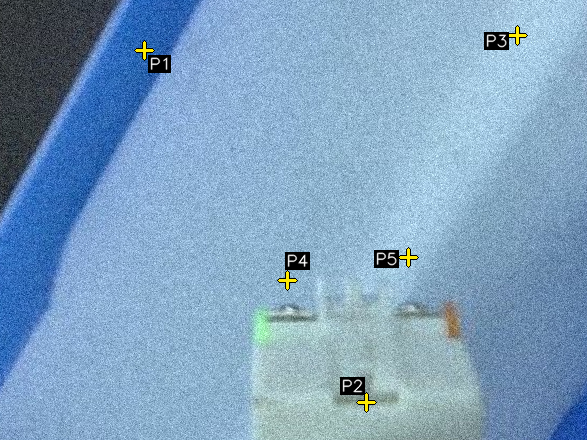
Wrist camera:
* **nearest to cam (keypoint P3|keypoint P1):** Keypoint P1
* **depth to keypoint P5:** 32.6 centimetres
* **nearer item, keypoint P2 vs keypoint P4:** Keypoint P2
